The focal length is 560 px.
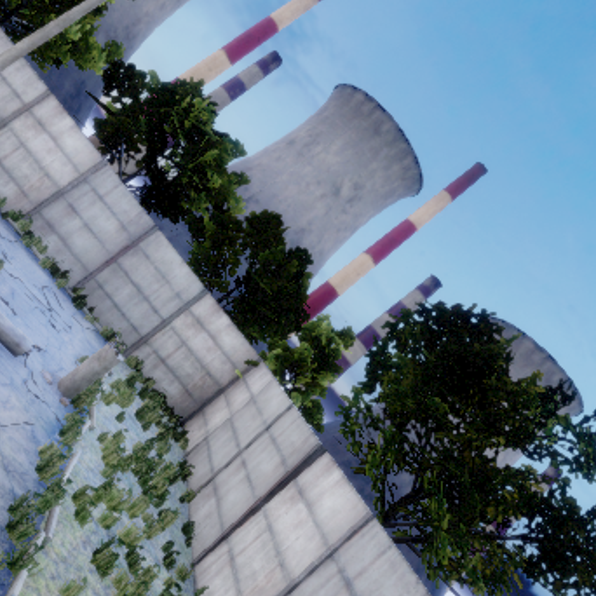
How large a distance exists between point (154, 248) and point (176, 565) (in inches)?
438

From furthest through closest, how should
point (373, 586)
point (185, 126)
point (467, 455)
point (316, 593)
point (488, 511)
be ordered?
point (185, 126) > point (467, 455) > point (488, 511) > point (316, 593) > point (373, 586)

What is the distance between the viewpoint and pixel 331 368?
21.4m

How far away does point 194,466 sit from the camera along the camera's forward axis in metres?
16.3

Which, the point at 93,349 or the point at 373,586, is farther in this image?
the point at 93,349

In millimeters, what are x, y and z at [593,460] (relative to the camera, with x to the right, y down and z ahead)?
(7221, 3911, 14189)

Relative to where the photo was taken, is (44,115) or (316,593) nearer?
(316,593)

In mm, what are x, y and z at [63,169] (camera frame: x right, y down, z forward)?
(-8109, -4479, 18820)

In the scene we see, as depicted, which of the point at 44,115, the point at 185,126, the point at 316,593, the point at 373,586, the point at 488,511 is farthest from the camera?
the point at 185,126

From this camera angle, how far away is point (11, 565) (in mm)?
7076

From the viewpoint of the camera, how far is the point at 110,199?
1950cm

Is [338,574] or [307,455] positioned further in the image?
[307,455]

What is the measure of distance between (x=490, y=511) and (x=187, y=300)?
12402 millimetres

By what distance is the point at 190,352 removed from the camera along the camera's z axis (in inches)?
813

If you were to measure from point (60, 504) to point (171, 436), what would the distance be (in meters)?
9.60

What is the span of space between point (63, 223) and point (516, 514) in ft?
53.0

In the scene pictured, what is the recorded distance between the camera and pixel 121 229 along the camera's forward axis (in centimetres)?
1969

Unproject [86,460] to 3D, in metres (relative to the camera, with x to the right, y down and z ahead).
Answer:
(-4.16, 3.13, 11.23)

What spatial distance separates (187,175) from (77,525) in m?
17.2

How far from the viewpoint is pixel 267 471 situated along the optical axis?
1364 centimetres

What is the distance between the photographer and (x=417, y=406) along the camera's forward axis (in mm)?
12340

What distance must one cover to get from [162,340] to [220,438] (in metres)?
4.76

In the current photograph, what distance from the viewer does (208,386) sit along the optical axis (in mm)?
20952
